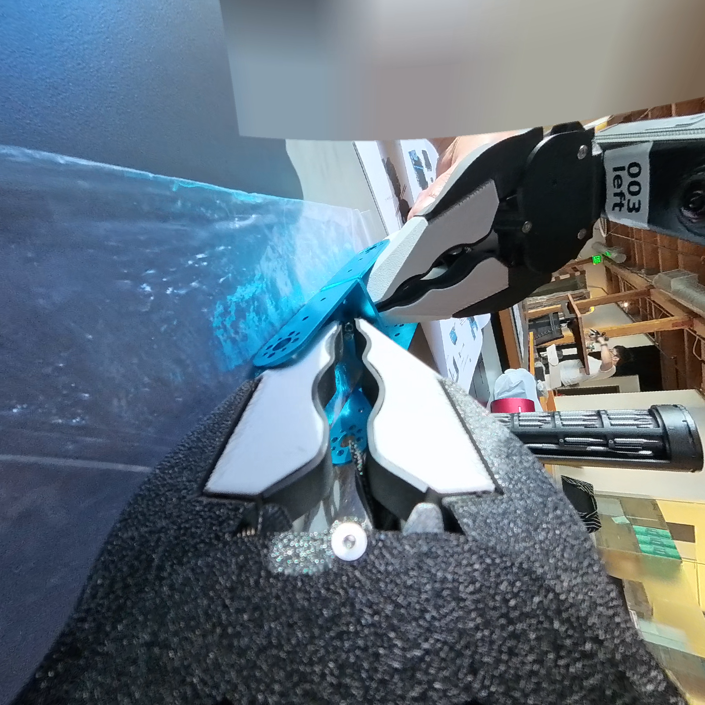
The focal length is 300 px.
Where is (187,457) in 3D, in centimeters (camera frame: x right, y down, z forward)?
(-3.9, 2.5, 7.1)

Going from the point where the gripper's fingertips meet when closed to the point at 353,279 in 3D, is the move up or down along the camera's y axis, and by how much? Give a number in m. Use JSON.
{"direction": "up", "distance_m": 0.020}

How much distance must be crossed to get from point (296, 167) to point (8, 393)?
0.487 feet

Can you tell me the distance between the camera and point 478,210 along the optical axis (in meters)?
0.15

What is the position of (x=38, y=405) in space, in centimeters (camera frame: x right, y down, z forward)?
(-7.1, 1.2, 6.7)

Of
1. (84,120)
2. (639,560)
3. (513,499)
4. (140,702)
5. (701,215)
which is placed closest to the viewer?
(140,702)

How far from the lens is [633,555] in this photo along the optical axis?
139.22 inches

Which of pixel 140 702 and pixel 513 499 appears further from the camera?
pixel 513 499

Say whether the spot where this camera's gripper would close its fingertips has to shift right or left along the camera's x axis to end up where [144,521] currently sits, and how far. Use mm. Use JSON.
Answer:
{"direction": "left", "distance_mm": 40}

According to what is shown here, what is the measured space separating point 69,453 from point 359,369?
0.11 metres

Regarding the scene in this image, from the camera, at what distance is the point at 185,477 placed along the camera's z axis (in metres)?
0.07

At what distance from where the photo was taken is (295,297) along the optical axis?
141 millimetres

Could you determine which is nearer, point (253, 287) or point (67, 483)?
point (67, 483)

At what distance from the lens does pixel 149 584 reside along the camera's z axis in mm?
50

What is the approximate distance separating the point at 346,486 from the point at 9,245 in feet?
0.48

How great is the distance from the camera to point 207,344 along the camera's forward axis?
101 millimetres

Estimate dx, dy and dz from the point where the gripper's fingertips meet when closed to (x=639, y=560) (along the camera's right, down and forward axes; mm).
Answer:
(3381, 2461, 3332)

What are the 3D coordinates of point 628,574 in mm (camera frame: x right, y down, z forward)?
(3153, 2540, 3385)

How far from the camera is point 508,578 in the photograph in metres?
0.05

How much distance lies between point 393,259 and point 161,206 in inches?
3.96

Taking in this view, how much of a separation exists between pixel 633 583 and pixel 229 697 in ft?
17.00

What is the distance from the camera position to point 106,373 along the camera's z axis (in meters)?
0.08

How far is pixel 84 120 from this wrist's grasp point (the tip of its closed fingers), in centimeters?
11.3

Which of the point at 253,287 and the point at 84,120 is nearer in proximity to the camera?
the point at 84,120

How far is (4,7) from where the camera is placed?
0.235 ft

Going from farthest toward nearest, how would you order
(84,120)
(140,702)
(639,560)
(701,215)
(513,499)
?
1. (639,560)
2. (701,215)
3. (84,120)
4. (513,499)
5. (140,702)
